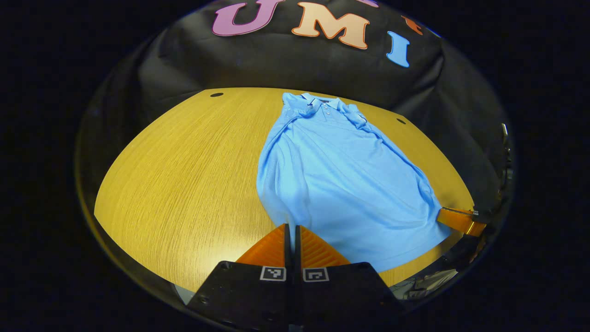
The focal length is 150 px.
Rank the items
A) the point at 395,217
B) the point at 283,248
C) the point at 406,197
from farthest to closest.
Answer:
1. the point at 406,197
2. the point at 395,217
3. the point at 283,248

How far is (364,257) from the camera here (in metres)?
0.13

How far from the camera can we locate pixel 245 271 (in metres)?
0.06

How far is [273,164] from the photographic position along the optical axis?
8.44 inches

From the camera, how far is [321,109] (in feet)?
1.32

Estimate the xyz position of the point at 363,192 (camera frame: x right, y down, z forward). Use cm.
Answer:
(10.4, 4.2, 20.2)

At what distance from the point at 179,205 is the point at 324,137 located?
29.3cm

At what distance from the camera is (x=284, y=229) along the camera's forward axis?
12.7 cm

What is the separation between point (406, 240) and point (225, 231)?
0.25 m

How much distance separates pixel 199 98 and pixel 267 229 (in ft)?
1.89

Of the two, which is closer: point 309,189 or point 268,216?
point 268,216

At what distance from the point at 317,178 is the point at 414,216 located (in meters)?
0.18

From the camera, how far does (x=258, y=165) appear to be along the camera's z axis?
211 mm

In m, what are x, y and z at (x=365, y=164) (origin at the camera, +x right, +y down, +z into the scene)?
(0.132, -0.008, 0.253)

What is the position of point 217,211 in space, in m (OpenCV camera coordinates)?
(-0.096, 0.061, 0.157)

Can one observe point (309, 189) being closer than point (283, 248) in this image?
No

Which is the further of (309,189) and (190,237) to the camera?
(309,189)

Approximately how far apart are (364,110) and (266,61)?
0.46 meters

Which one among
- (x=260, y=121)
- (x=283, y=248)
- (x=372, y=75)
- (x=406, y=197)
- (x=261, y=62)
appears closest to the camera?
(x=283, y=248)

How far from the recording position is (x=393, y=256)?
5.13 inches

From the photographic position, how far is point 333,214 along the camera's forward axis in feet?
0.57

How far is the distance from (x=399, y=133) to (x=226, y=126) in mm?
538

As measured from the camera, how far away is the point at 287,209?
0.17 m
